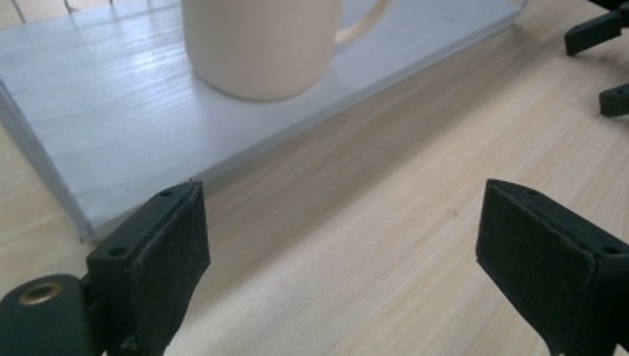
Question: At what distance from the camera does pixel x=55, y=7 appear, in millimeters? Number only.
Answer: 244

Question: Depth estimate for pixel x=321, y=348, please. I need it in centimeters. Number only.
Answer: 14.4

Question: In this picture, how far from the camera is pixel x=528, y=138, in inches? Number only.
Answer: 9.8

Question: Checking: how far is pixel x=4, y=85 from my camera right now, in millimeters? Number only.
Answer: 178

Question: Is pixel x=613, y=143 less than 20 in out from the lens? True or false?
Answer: true

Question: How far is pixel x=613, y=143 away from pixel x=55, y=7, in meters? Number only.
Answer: 0.405

